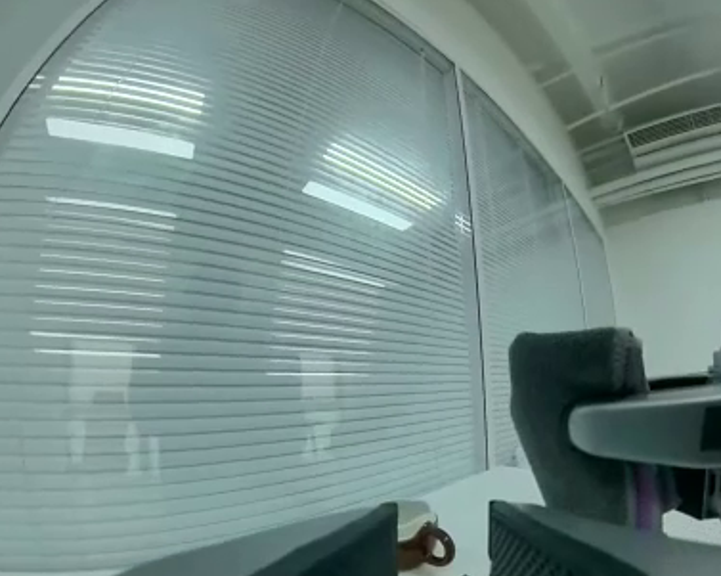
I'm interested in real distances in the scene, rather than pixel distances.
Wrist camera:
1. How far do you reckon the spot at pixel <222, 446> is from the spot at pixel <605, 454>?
45.6 cm
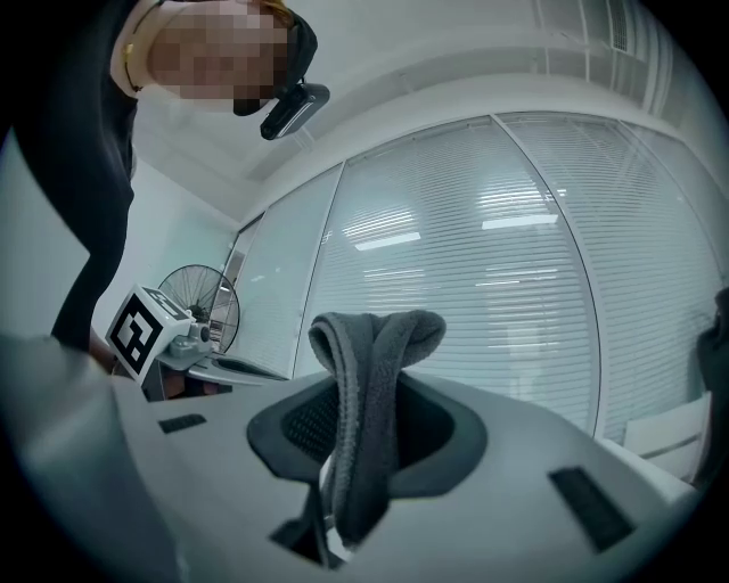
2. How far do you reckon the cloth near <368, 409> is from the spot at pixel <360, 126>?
193.8 cm
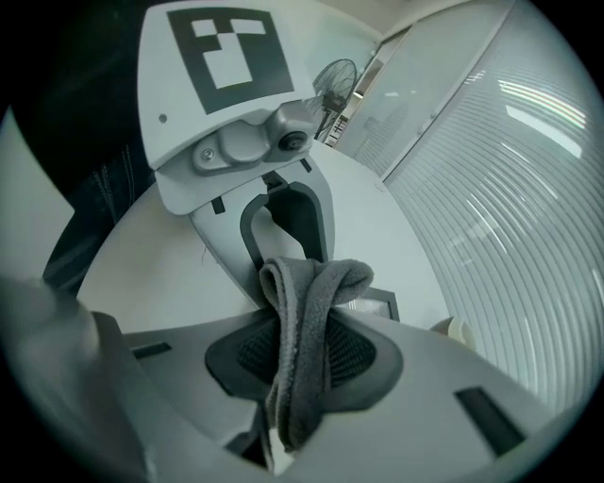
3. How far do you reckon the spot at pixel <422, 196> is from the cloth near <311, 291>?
53.0 cm
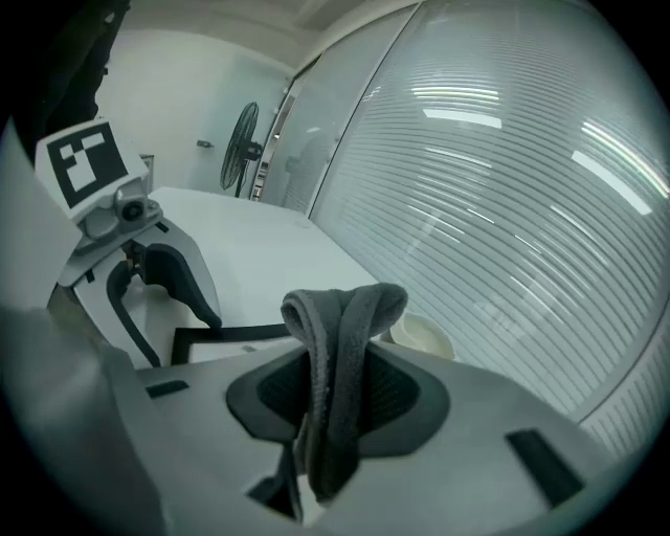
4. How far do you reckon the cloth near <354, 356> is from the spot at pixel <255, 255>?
27.5 cm
